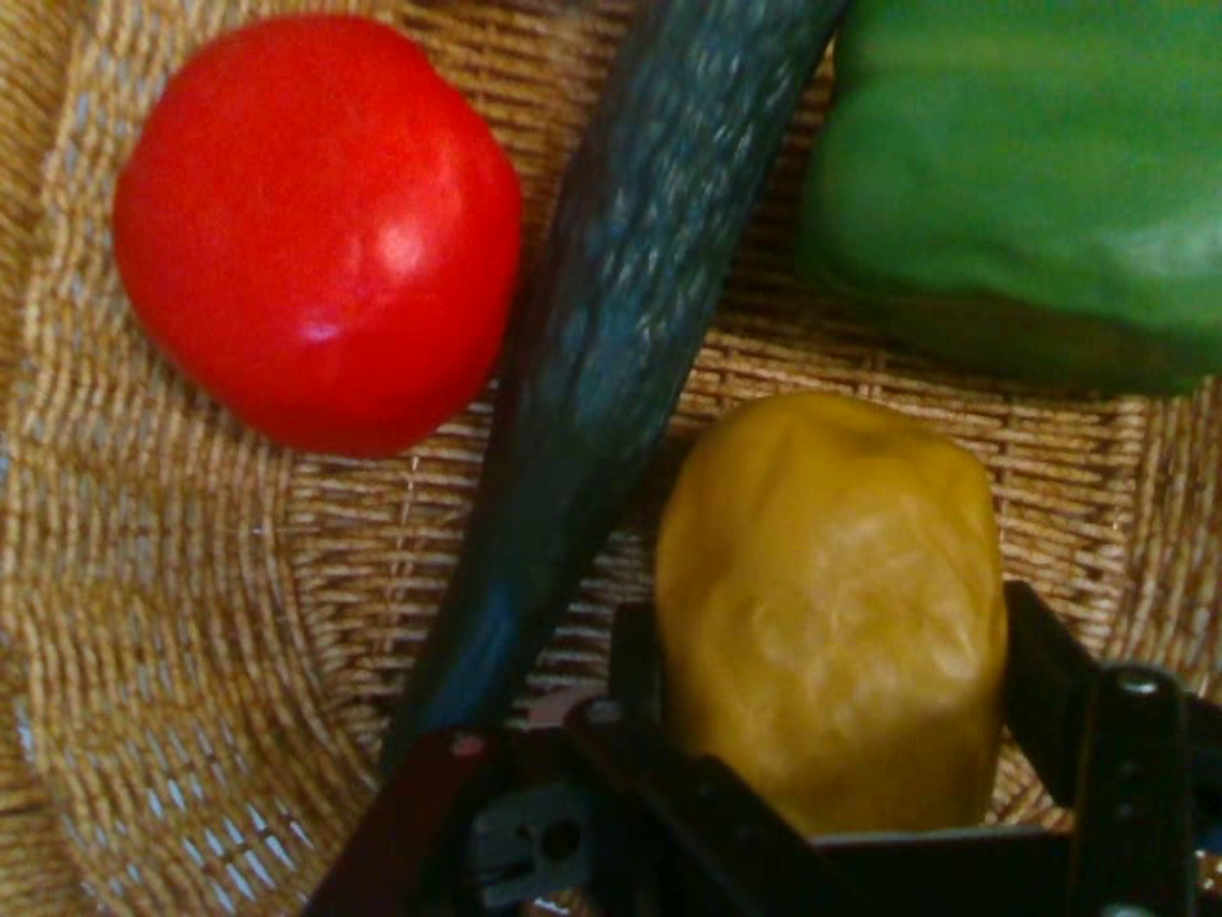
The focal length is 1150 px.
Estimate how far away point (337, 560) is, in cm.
23.5
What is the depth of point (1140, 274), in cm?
16.8
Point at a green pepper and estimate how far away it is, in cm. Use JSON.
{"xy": [1030, 176], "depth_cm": 17.1}
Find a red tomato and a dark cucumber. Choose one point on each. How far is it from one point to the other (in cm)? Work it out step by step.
Red tomato: pixel (317, 232), depth ≈ 18.7 cm
Dark cucumber: pixel (606, 346), depth ≈ 18.9 cm
Difference across the image ≈ 5.0 cm
Depth difference = 18.9 - 18.7 = 0.2 cm
Total distance = sqrt(difference across the image^2 + depth difference^2) = sqrt(5.0^2 + 0.2^2) = 5.0 cm
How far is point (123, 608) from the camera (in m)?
0.22
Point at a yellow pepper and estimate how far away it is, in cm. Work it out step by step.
Position in the image: (835, 598)
Edge pixels: (655, 612), (1007, 612)
Apparent size = 1007 - 655 = 352 px
Actual size ≈ 5.0 cm
Depth = focal length * actual size / apparent size = 1150 * 5.0 / 352 = 16.3 cm
